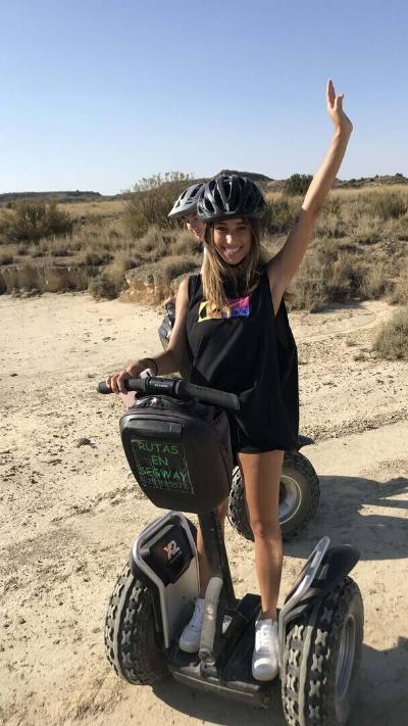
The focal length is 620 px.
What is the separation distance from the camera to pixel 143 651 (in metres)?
2.59

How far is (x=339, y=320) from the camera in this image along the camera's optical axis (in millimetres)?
9930

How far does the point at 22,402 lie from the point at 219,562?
5528 mm

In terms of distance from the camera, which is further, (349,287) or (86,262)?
(86,262)

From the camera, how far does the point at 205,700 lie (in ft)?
9.07

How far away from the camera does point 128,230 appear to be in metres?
19.2

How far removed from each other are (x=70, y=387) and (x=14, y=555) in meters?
4.04

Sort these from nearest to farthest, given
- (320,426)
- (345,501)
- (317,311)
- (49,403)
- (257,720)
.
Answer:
(257,720), (345,501), (320,426), (49,403), (317,311)

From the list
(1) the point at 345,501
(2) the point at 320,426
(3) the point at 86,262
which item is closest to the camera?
(1) the point at 345,501

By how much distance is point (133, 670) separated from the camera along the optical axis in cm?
260

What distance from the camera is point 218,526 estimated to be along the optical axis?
2.47 meters

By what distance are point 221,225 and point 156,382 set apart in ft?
2.25

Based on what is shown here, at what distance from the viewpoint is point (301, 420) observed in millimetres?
6004

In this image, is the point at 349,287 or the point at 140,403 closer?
the point at 140,403

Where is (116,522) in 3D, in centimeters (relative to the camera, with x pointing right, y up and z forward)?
(-62, -113, 439)

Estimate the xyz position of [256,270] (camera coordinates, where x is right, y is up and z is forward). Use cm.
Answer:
(21, 37, 247)

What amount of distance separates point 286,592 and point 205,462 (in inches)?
67.5

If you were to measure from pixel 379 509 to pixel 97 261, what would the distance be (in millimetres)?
13549

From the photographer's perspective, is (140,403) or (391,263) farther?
(391,263)

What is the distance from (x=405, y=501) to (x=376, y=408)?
1872mm

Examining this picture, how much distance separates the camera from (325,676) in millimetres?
2234

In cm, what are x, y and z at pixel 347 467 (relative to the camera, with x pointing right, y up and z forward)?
(114, -83, 492)

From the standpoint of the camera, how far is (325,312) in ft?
33.8
